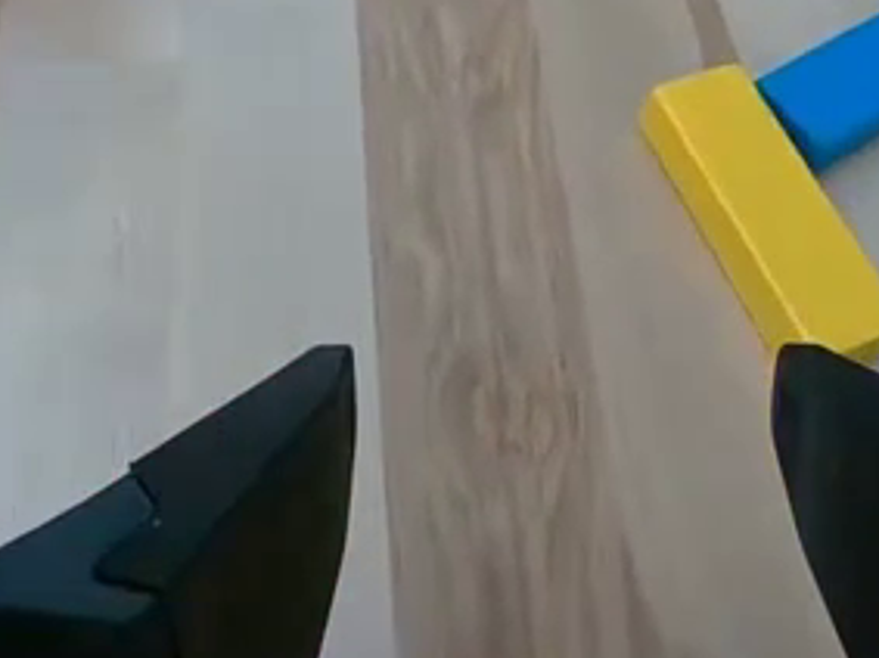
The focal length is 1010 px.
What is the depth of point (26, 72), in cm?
23.6
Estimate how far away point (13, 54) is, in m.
0.238
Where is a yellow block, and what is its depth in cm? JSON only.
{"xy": [774, 228], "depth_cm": 22.1}
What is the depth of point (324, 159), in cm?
23.4
